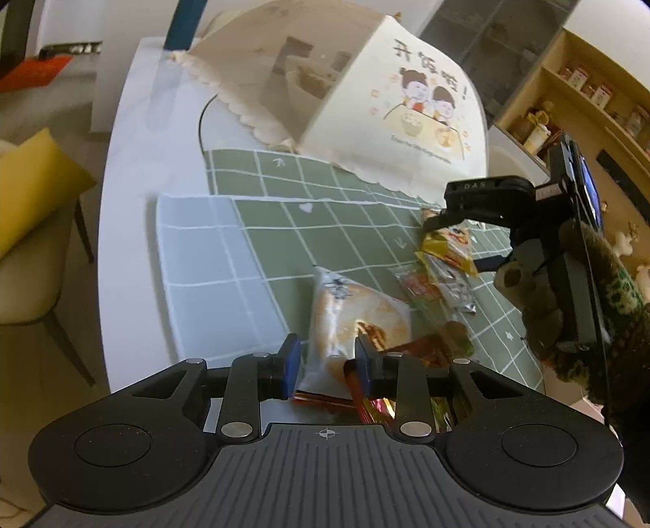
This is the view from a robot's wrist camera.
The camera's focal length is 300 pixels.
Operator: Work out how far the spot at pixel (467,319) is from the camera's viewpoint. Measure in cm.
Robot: 29.0 centimetres
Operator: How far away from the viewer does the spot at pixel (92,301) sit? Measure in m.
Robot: 0.761 metres
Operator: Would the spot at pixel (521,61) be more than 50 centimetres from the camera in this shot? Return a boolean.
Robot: true
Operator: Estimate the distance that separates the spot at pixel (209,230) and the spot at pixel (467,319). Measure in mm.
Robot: 260 millimetres
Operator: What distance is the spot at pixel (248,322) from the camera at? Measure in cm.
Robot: 17.7 centimetres
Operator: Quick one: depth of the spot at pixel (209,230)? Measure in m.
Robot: 0.208 metres
